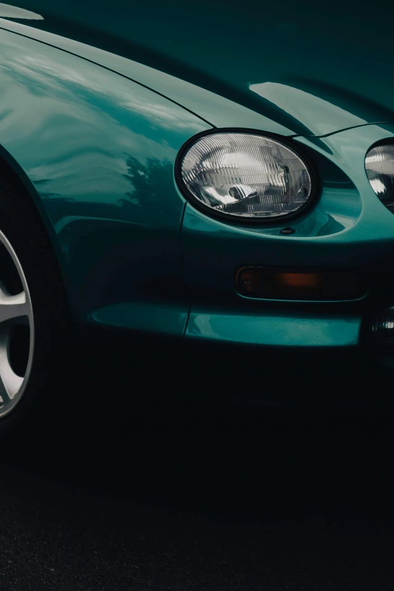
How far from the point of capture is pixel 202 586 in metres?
3.00

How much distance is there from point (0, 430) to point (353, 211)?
108cm

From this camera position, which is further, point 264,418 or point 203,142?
point 264,418

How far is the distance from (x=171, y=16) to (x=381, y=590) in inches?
58.0

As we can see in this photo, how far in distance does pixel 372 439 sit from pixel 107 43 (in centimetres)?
116

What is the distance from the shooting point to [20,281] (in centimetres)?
351

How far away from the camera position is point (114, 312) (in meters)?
3.22

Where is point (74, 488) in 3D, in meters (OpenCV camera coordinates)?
(-0.29, 0.46, 3.48)

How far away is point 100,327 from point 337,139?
661mm

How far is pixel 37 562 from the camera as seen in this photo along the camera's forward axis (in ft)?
10.3

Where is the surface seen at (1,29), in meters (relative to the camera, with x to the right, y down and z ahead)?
(-0.47, -0.64, 3.53)

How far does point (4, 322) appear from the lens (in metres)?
3.51

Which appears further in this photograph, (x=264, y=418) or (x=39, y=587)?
(x=264, y=418)

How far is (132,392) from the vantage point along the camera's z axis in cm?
331

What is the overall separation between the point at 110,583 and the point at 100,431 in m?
0.79

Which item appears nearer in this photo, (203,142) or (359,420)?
(203,142)

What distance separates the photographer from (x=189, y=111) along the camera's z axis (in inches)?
124

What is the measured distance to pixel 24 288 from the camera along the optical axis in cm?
341

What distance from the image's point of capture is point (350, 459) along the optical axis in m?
3.55

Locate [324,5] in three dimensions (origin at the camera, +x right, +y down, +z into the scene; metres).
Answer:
(0.32, -0.72, 3.69)

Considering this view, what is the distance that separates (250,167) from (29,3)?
0.93 metres
